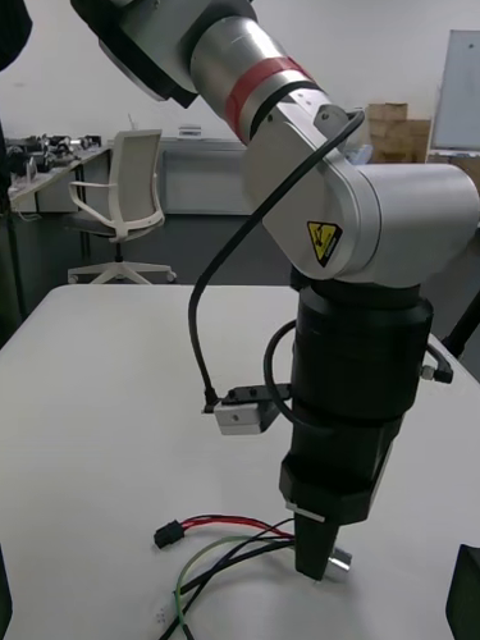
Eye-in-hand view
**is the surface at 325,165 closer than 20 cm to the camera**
No.

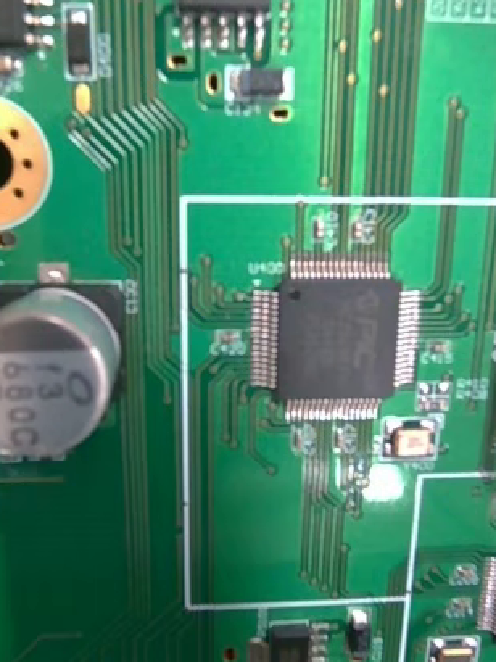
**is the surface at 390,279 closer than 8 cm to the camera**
Yes.

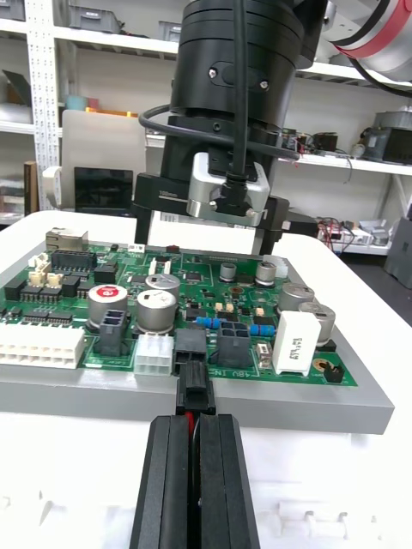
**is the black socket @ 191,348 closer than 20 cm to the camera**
Yes.

